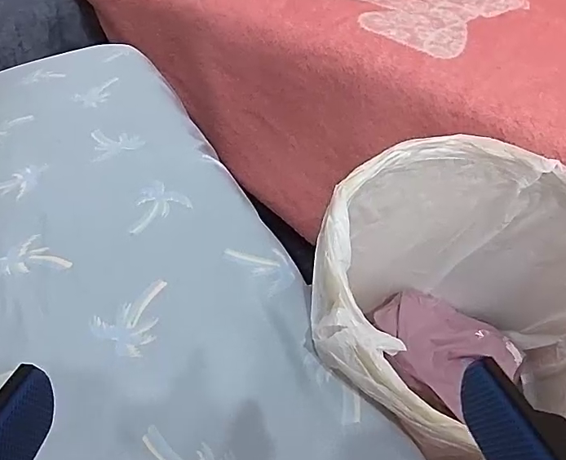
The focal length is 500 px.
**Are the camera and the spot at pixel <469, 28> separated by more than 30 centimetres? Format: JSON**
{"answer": true}

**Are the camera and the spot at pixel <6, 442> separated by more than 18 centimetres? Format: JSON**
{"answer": false}

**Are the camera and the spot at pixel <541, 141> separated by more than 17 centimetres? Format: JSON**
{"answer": true}

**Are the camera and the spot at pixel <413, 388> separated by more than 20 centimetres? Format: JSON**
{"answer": true}

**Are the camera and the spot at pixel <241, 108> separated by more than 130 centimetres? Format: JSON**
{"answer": false}

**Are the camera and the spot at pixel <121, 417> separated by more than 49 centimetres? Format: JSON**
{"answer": false}

